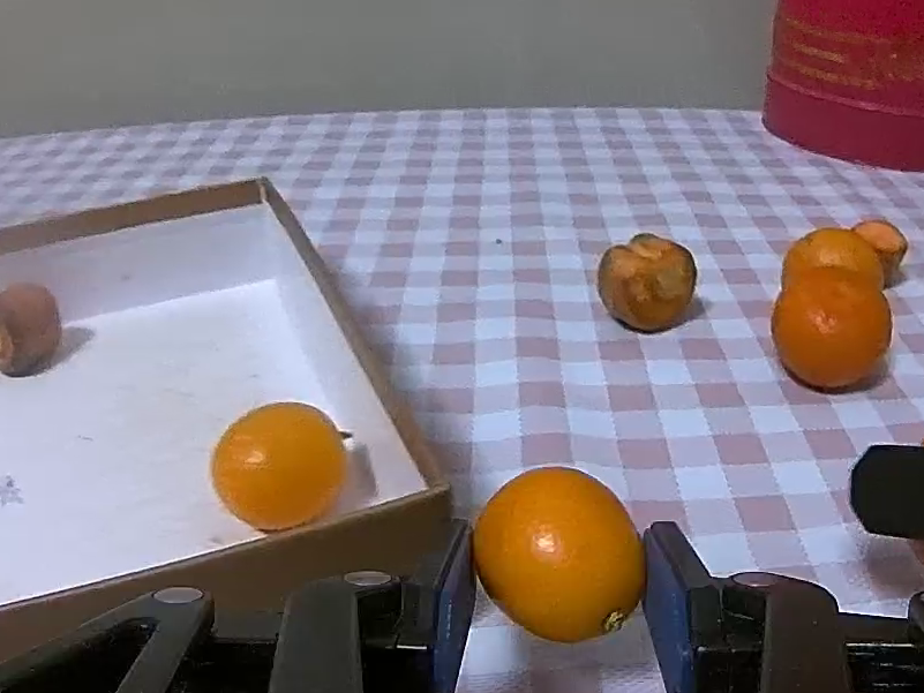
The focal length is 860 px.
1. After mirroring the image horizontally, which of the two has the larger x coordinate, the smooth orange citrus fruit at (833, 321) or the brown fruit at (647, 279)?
The brown fruit
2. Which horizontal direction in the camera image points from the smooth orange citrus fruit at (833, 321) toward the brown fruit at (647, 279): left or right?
Left
